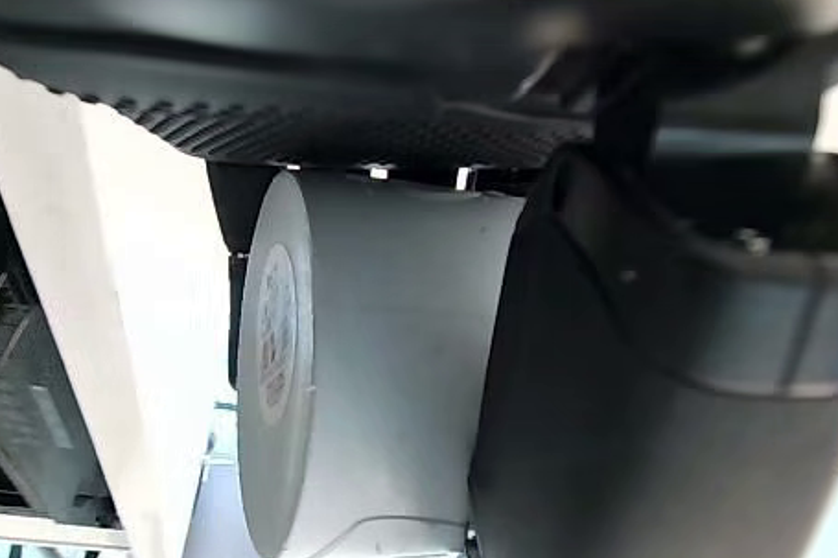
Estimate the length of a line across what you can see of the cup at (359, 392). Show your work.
Physical size ≈ 5.4 cm
Edges: (336, 548), (392, 182)
Size in the image = √((392 - 336)² + (548 - 182)²) = 370 px
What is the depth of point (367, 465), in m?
0.07
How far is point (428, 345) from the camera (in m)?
0.07
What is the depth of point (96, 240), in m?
0.25
